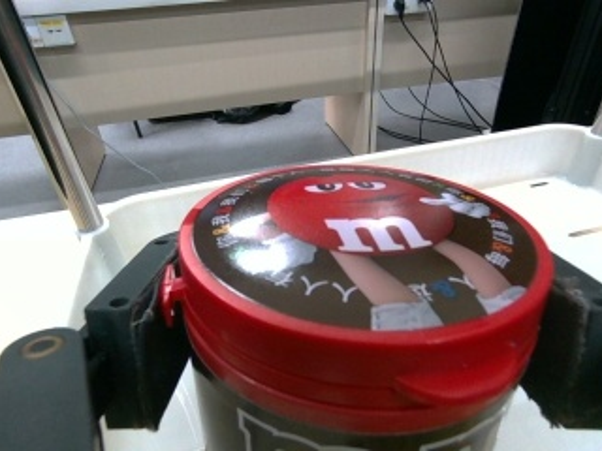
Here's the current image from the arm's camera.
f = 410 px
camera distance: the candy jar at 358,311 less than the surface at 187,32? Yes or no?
yes
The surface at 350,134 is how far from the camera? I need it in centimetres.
186.2
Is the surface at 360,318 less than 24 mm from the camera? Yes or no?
no
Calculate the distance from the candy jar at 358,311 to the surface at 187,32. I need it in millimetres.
1491
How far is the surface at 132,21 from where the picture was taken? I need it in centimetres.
127.1
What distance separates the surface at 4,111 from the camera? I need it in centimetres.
123.4
